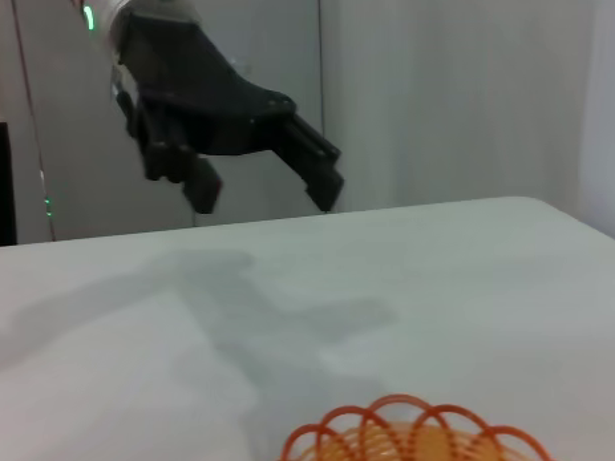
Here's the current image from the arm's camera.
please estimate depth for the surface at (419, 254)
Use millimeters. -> 754
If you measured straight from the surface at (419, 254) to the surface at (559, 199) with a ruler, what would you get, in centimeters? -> 27.7
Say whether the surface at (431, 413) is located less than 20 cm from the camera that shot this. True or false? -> false
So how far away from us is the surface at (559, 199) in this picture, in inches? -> 37.2
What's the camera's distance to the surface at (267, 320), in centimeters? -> 62.1
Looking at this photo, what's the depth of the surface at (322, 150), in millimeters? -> 413
